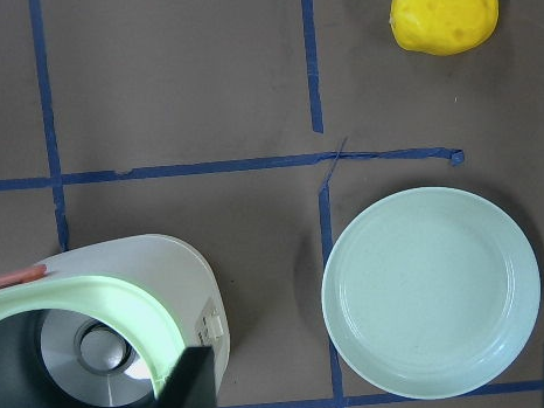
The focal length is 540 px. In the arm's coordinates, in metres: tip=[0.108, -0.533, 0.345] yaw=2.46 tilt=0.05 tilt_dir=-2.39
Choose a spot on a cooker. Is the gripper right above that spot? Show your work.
Cooker: at (134, 288)
Where the gripper would land: (347, 204)
Offset right in the picture ≈ -0.142 m
Offset up in the picture ≈ -0.033 m
Picture right, in the arm's axes = (cos(yaw), sin(yaw)) = (cos(2.46), sin(2.46)) = (-0.777, 0.630)
Picture up, in the arm's axes = (-sin(yaw), cos(yaw)) = (-0.630, -0.777)
Move = offset right × picture right + offset up × picture up = -0.142 × (-0.777, 0.630) + (-0.033) × (-0.630, -0.777) = (0.131, -0.064) m
Target = tip + move = (0.108, -0.533) + (0.131, -0.064) = (0.239, -0.597) m
Distance to move = √(0.131² + (-0.064)²) = 0.146 m
Lined up (within 0.02 m)? 0.146 ≥ 0.02, so no
